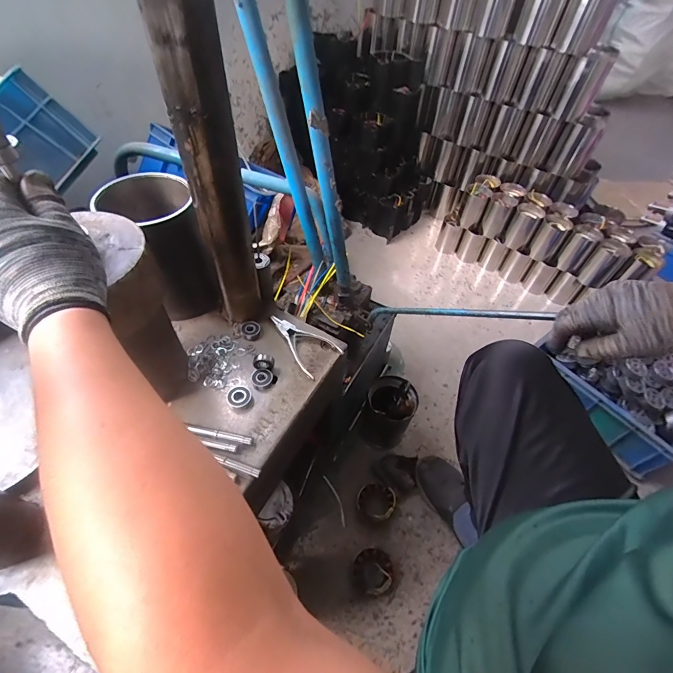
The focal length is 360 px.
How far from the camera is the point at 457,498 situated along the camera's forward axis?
79.2 centimetres

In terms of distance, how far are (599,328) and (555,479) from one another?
0.668ft

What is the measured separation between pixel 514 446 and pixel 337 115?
132.5cm

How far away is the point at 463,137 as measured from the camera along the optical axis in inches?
55.72

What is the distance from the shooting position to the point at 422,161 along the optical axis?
154.2 centimetres

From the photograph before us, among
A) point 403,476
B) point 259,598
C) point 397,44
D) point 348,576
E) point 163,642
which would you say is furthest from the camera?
point 397,44

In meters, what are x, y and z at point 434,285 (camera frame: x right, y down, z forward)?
(0.357, -0.185, 1.310)

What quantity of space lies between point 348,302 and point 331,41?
109.3cm

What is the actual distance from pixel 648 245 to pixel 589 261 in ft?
0.572

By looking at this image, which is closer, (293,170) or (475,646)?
(475,646)

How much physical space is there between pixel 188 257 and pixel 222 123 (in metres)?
0.229

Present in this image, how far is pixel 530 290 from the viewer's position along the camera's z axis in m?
1.325

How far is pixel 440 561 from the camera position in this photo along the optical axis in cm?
77.9

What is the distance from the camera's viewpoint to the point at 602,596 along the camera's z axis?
0.261m

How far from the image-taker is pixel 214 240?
471 millimetres

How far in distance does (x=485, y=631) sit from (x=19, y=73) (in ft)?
2.770

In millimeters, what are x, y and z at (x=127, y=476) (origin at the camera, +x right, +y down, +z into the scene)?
(-103, 69, 177)

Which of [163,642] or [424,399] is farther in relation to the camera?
[424,399]

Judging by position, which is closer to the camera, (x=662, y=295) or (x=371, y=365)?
(x=662, y=295)

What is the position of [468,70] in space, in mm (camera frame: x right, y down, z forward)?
(453, -913, 1229)

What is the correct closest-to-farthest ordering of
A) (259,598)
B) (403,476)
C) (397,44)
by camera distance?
(259,598)
(403,476)
(397,44)

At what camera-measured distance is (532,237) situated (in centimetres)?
121.4

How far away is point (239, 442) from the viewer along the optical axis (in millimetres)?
458
